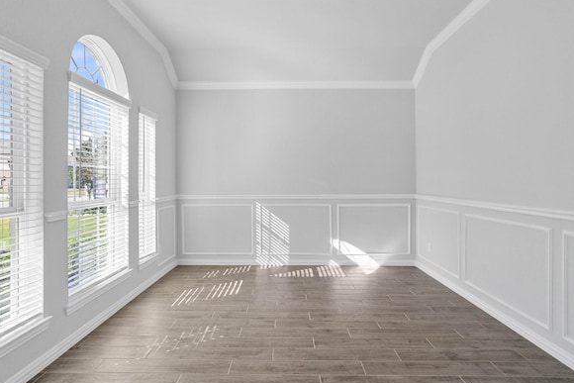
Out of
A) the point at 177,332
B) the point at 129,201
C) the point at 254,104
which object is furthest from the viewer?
the point at 254,104

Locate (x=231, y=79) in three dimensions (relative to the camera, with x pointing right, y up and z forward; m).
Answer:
(-0.76, 1.52, 4.80)

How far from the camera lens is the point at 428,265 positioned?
452 cm

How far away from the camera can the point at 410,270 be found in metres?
4.67

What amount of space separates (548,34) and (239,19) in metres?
2.62

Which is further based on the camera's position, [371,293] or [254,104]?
[254,104]

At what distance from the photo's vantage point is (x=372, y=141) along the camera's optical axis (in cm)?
493

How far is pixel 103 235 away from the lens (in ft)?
10.4

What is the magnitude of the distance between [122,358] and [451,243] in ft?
10.8

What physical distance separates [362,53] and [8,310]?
4281 millimetres

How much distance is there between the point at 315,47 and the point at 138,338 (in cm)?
357

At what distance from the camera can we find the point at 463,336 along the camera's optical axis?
2.71 meters

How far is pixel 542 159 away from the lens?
250 cm

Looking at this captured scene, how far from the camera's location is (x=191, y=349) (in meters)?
2.50

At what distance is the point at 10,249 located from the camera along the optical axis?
2.07 meters

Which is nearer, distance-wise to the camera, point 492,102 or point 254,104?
point 492,102

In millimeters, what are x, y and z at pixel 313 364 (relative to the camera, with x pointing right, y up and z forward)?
(169, -1115, 2303)

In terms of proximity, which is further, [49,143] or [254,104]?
[254,104]

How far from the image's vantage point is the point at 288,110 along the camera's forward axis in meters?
4.91

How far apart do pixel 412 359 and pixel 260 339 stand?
106 cm

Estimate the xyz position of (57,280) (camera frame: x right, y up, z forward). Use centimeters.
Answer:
(-156, -61, 241)

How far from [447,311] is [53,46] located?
12.3 ft

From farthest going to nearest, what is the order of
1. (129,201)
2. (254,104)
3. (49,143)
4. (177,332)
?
(254,104)
(129,201)
(177,332)
(49,143)
